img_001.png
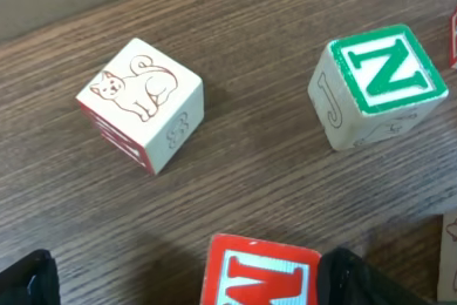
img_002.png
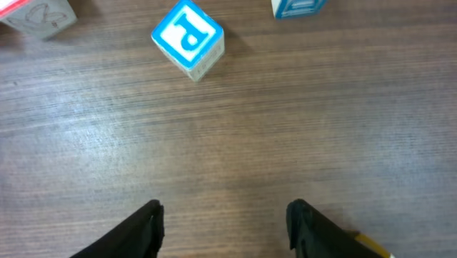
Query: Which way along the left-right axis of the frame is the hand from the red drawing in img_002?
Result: right
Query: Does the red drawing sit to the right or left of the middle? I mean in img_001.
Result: left
